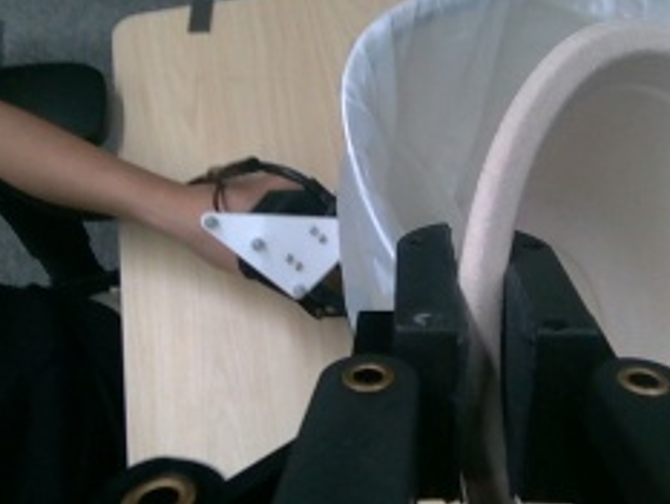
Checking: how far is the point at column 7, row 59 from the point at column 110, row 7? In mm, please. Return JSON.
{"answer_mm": 256}
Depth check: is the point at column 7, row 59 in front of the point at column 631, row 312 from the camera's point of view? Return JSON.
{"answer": false}
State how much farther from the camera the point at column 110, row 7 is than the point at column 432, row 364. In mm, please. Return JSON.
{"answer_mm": 1440}
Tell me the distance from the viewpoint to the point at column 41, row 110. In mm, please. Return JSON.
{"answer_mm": 540}
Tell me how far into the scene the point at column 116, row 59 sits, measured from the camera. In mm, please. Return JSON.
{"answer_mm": 610}
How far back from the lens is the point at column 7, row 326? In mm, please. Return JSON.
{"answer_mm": 559}
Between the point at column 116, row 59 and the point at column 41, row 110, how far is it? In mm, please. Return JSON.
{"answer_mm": 102}
